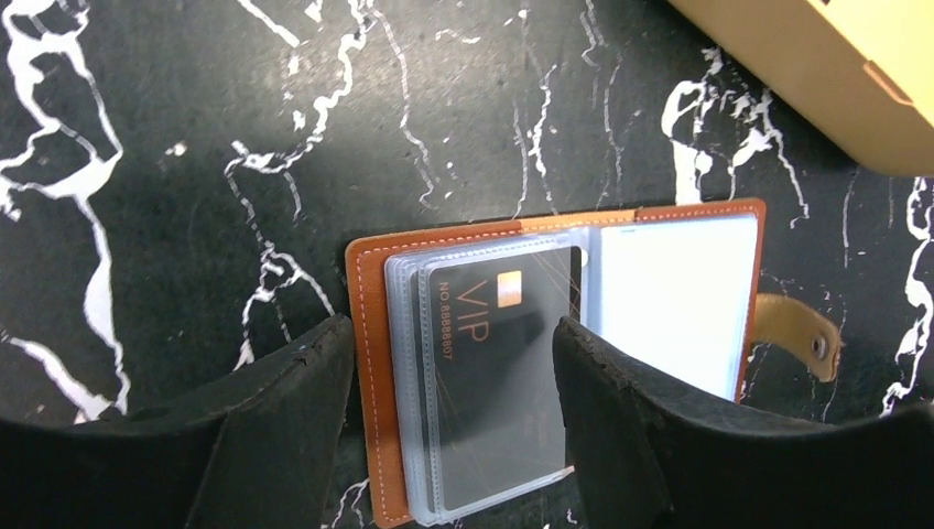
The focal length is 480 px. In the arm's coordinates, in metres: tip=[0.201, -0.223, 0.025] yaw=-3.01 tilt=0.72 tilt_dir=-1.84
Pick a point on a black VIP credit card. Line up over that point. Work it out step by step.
Black VIP credit card: pixel (500, 302)
Where the gripper would land: (450, 325)
Error right in the picture ≈ 0.016 m
Error up in the picture ≈ 0.006 m
Picture right, in the arm's axes = (cos(yaw), sin(yaw)) = (cos(-3.01), sin(-3.01)) = (-0.991, -0.131)
Picture up, in the arm's axes = (-sin(yaw), cos(yaw)) = (0.131, -0.991)
Move = error right * picture right + error up * picture up = 0.016 * (-0.991, -0.131) + 0.006 * (0.131, -0.991) = (-0.015, -0.008) m
Target = tip + move = (0.201, -0.223) + (-0.015, -0.008) = (0.186, -0.231) m
Distance to move = sqrt((-0.015)^2 + (-0.008)^2) = 0.017 m
Lined up before the move (within 0.02 m)? 0.017 < 0.02, so yes
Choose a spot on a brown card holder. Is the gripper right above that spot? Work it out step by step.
Brown card holder: pixel (783, 324)
Where the gripper would land: (450, 325)
Error right in the picture ≈ 0.154 m
Error up in the picture ≈ -0.018 m
Picture right, in the arm's axes = (cos(yaw), sin(yaw)) = (cos(-3.01), sin(-3.01)) = (-0.991, -0.131)
Picture up, in the arm's axes = (-sin(yaw), cos(yaw)) = (0.131, -0.991)
Move = error right * picture right + error up * picture up = 0.154 * (-0.991, -0.131) + (-0.018) * (0.131, -0.991) = (-0.155, -0.002) m
Target = tip + move = (0.201, -0.223) + (-0.155, -0.002) = (0.046, -0.225) m
Distance to move = sqrt((-0.155)^2 + (-0.002)^2) = 0.155 m
Lined up (within 0.02 m)? 0.155 >= 0.02, so no
